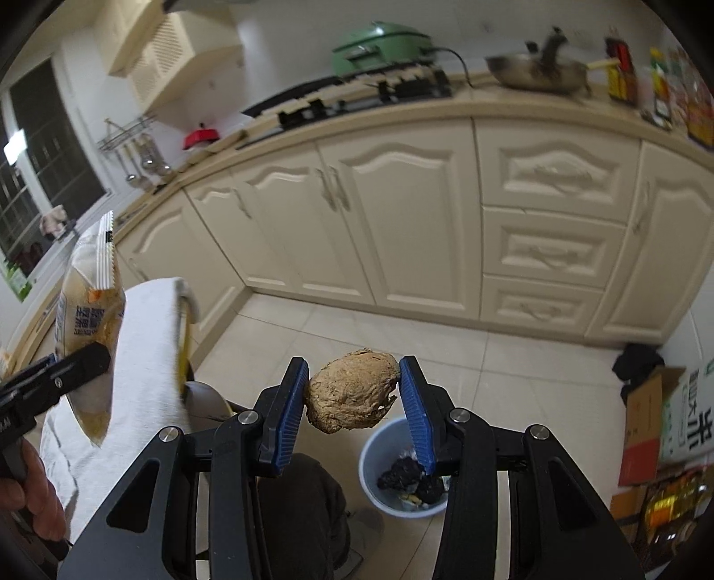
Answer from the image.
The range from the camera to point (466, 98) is 17.1 inches.
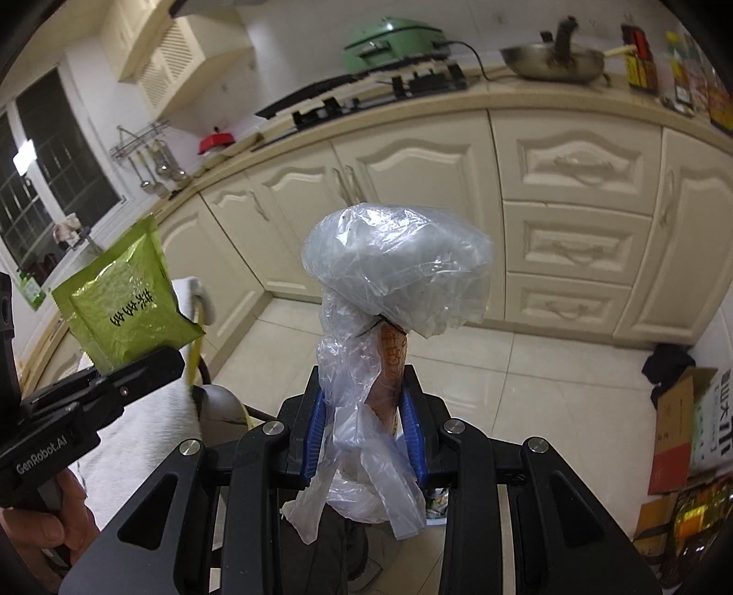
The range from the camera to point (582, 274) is 23.0 inches.
